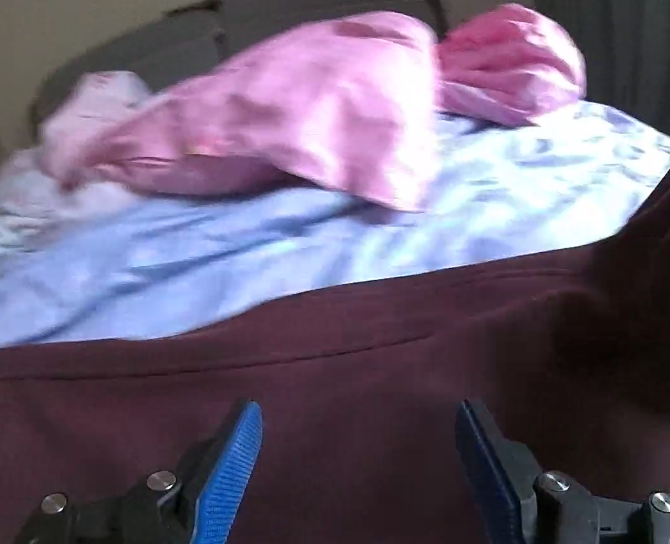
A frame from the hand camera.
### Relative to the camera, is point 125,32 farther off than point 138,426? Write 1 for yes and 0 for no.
1

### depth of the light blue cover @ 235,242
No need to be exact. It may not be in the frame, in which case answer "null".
15in

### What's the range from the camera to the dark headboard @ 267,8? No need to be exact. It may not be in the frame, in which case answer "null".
53in

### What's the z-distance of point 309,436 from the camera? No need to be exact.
7in

